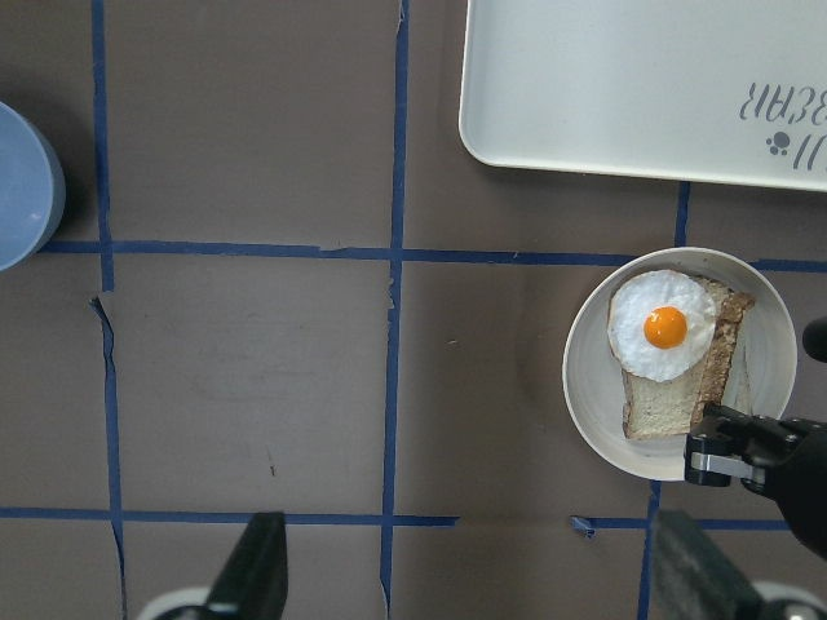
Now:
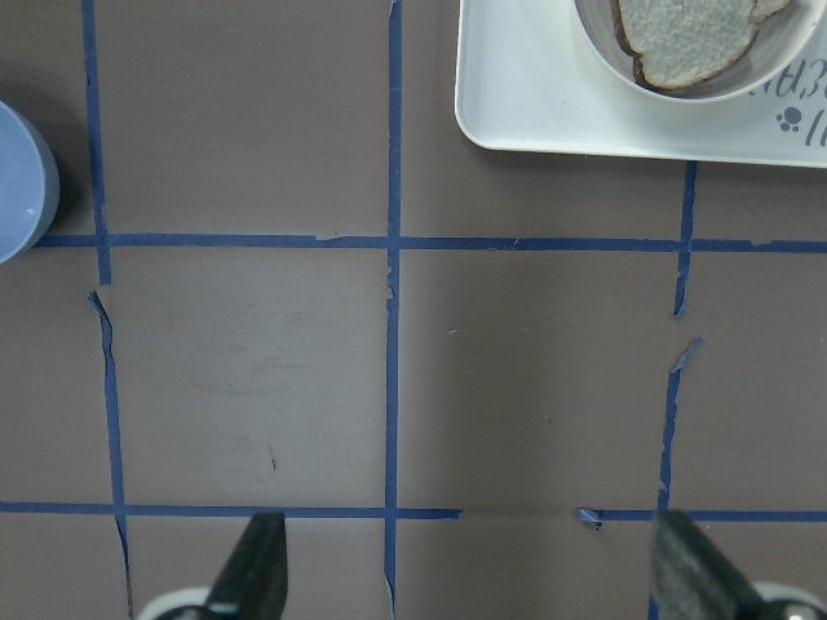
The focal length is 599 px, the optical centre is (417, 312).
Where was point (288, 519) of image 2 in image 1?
[287, 525]
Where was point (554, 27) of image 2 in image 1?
[556, 50]
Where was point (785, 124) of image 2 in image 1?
[774, 148]
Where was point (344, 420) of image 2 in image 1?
[343, 428]
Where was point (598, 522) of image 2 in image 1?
[591, 530]
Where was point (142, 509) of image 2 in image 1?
[140, 515]
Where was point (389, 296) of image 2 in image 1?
[391, 307]
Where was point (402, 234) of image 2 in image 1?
[404, 246]
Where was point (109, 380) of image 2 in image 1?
[109, 386]
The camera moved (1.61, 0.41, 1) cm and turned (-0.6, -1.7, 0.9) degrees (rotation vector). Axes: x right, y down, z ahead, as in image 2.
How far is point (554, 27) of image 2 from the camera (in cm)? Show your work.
In image 1: (556, 50)
Lens distortion: small
With the camera's turn undone = (556, 50) rotated by (0.6, 1.7, -0.9) degrees = (571, 38)
Disparity in x = 571 - 554 = 17 px
Pixels from centre = 571 - 417 = 154 px
Depth = (focal length · move right - pixels from centre · move ahead) / disparity = (599 · 1.61 - 154 · 1) / 17 = (964.39 - 154) / 17 = 810.39 / 17 = 47.7 cm
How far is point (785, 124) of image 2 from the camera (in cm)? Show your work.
In image 1: (774, 148)
Lens distortion: small
With the camera's turn undone = (774, 148) rotated by (0.6, 1.7, -0.9) degrees = (797, 132)
Disparity in x = 797 - 785 = 12 px
Pixels from centre = 797 - 417 = 380 px
Depth = (focal length · move right - pixels from centre · move ahead) / disparity = (599 · 1.61 - 380 · 1) / 12 = (964.39 - 380) / 12 = 584.39 / 12 = 48.7 cm
